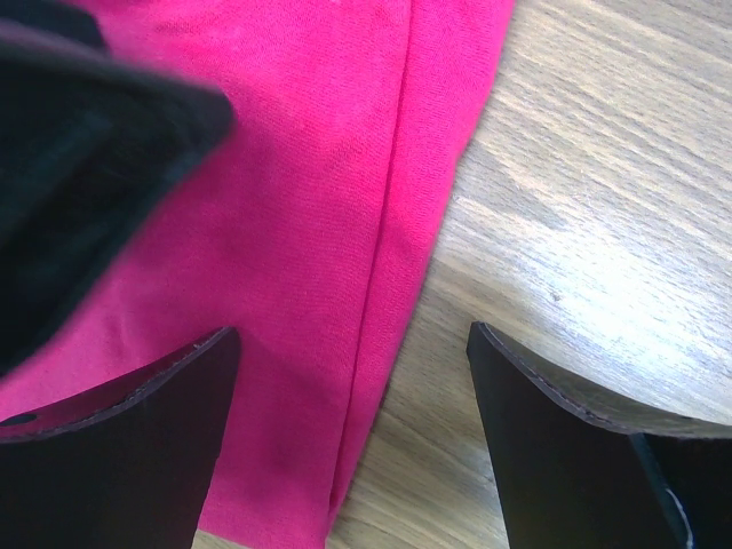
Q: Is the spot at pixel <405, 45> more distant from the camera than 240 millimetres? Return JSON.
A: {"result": false}
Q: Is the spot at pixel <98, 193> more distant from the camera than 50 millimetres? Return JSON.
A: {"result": true}
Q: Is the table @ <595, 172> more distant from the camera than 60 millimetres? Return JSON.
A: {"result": true}
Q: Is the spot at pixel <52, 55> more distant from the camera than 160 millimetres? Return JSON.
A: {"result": false}
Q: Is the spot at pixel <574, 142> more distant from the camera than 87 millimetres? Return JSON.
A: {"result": true}
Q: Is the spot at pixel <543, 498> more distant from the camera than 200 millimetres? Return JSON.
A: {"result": false}
